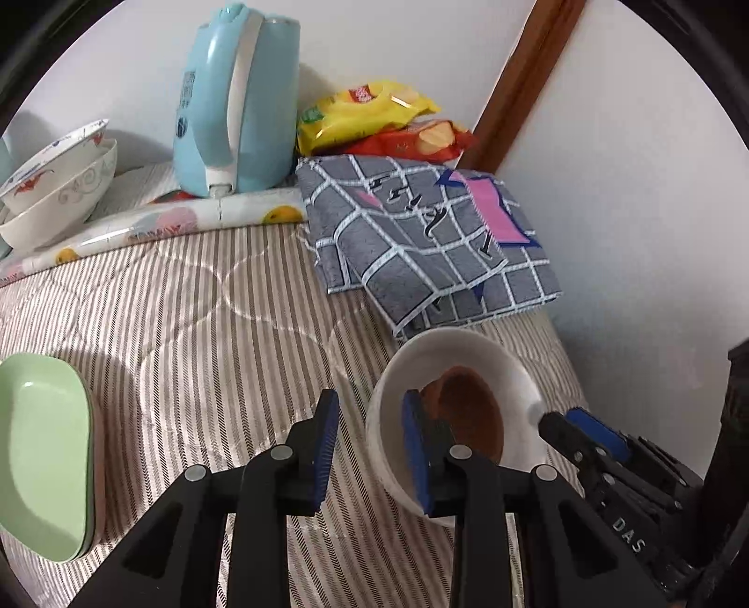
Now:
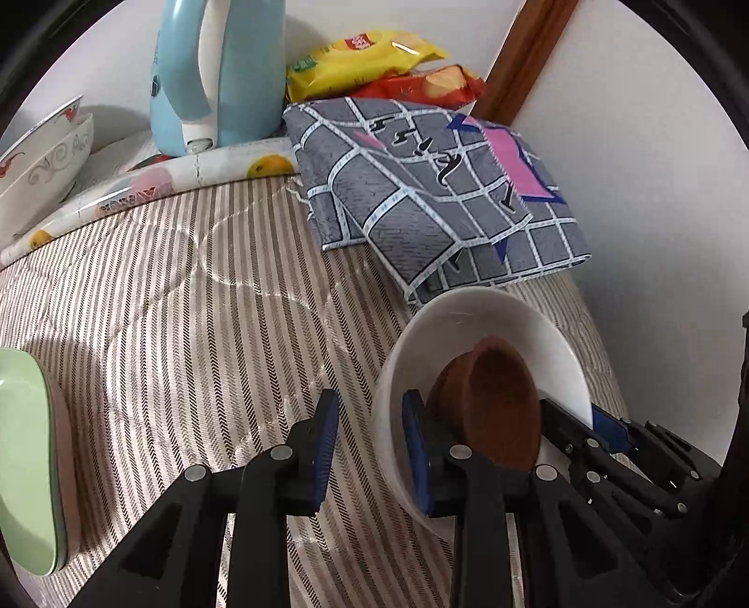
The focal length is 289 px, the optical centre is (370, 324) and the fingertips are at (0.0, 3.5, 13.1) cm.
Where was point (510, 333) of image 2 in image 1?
[479, 364]
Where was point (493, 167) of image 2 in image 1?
[474, 218]
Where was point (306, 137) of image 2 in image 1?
[316, 195]
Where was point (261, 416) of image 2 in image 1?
[277, 425]
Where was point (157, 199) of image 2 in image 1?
[181, 234]
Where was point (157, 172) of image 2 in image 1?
[182, 211]
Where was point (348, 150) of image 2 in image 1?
[351, 211]
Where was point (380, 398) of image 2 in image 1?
[372, 416]
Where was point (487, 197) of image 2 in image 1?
[467, 246]
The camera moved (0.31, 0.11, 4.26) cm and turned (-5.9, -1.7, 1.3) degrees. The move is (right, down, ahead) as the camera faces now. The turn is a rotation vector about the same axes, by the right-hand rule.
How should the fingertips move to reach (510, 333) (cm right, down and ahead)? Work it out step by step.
Match in image 1: (479, 364)
Lens distortion: too large to triangulate
Depth by eye ≈ 14.5 cm
Right of the camera ≈ 7.7 cm
Down from the camera ≈ 0.5 cm
From the fingertips = (right, down, depth) - fingertips = (7.7, 0.5, 14.5) - (0.0, 3.5, 13.1) = (7.7, -3.0, 1.4) cm
Would the fingertips close on that exact spot? no
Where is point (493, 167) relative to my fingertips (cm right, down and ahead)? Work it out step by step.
Match in image 1: (474, 218)
Lens distortion: too large to triangulate
Depth by eye ≈ 21.5 cm
Right of the camera ≈ 11.2 cm
Down from the camera ≈ -14.2 cm
From the fingertips = (right, down, depth) - fingertips = (11.2, -14.2, 21.5) - (0.0, 3.5, 13.1) = (11.2, -17.7, 8.4) cm
Would the fingertips close on that exact spot? no
